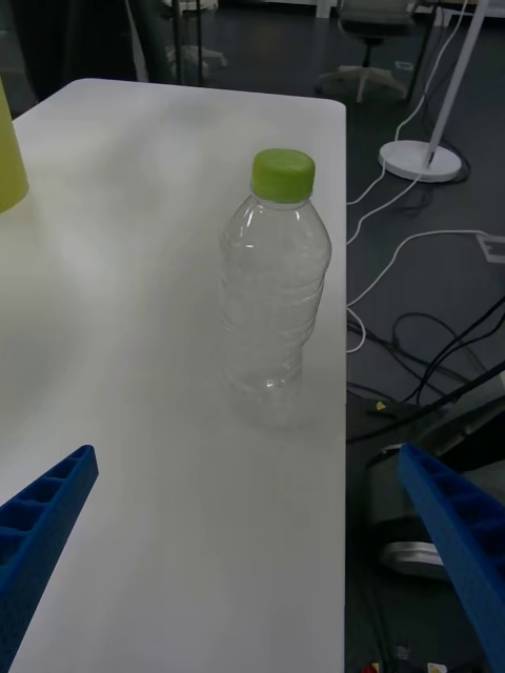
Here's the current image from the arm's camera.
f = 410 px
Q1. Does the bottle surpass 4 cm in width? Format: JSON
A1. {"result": true}

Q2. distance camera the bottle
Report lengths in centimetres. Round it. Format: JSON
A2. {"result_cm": 23}

